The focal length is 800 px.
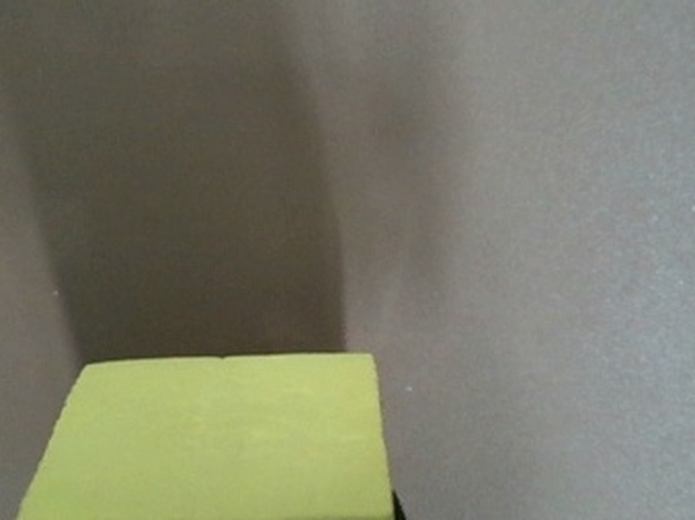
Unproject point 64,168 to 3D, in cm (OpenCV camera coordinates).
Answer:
(-7.1, -2.3, 19.4)

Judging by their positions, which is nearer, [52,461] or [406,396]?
[52,461]

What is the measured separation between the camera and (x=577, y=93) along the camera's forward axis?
17.2 cm

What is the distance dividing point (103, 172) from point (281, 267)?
50 millimetres

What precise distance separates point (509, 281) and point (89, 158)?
10.6cm

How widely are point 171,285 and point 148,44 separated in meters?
0.061

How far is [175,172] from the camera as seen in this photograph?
7.50 inches

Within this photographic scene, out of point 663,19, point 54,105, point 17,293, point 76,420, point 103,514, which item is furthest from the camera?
point 17,293

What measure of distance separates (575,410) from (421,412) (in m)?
0.037

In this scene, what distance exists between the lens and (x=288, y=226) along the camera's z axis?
0.191m

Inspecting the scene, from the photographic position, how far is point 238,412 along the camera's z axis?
144 mm

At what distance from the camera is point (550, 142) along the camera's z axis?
0.579 feet

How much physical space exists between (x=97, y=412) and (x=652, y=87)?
129 millimetres

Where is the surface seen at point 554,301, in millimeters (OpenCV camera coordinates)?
(47, 10, 189)

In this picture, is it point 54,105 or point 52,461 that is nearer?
point 52,461

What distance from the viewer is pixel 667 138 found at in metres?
0.173

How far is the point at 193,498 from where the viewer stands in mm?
120

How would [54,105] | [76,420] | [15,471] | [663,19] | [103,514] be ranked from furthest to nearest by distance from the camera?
[15,471] → [54,105] → [663,19] → [76,420] → [103,514]

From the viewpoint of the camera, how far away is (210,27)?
0.177m

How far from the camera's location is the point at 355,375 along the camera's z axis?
15.8cm

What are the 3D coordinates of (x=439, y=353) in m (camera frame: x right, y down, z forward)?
(0.022, 0.023, 0.198)

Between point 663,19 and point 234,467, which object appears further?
point 663,19
